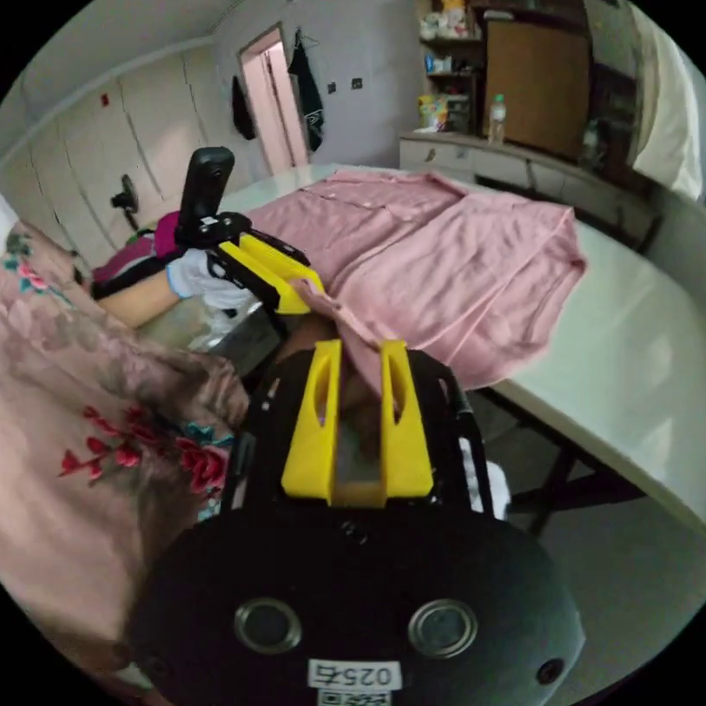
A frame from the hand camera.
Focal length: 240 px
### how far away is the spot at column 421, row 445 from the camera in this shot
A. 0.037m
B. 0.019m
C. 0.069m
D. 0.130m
C.

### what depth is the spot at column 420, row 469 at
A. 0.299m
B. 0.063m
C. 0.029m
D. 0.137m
B.

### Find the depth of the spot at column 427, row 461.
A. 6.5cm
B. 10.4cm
A.

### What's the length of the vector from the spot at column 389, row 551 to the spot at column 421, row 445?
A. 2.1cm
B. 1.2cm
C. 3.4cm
C.

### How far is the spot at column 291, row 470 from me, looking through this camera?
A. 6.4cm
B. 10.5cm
A.

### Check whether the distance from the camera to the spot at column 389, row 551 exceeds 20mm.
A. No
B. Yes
B.

